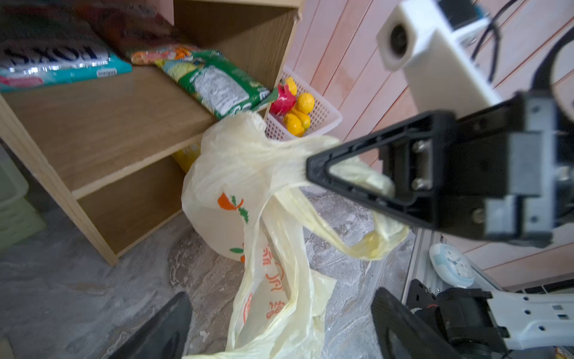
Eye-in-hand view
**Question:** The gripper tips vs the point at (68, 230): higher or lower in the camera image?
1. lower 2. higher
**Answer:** 1

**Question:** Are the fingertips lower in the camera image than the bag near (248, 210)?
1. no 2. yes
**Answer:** 2

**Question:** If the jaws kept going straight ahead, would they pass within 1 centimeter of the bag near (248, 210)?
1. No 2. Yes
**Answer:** 1

